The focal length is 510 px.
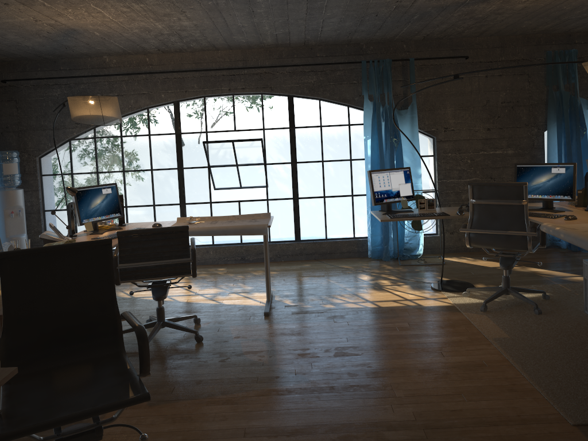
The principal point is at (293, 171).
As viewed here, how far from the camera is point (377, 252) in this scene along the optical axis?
19.2 ft

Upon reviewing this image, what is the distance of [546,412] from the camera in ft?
8.22

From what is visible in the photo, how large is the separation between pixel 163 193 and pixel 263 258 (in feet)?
50.2

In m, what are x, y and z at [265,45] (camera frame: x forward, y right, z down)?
(5.71, -0.33, -1.42)

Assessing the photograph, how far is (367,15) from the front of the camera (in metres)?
4.59

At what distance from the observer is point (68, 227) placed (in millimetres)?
3933

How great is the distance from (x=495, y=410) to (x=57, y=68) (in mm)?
5603

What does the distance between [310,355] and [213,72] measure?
3659mm

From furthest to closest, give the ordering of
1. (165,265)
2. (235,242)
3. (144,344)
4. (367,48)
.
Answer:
(235,242)
(367,48)
(165,265)
(144,344)

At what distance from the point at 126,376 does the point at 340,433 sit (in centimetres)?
106

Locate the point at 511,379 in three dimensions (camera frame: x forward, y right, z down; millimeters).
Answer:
(2856, 1228, 1176)

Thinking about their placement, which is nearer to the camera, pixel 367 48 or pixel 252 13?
pixel 252 13

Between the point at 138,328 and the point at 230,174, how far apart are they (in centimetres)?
1763

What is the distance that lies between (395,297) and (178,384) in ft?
7.00

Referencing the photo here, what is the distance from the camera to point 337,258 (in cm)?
603

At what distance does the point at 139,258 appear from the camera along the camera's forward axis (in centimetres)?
352

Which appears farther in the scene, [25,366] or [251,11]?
[251,11]

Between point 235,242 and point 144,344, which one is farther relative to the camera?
point 235,242

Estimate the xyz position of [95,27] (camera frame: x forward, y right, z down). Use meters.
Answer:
(4.54, -1.78, -1.29)

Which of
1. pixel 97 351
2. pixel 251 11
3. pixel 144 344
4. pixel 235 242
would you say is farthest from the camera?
pixel 235 242

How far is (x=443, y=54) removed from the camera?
19.3 ft

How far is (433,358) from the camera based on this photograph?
10.5 ft

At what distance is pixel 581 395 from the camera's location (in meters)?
2.63
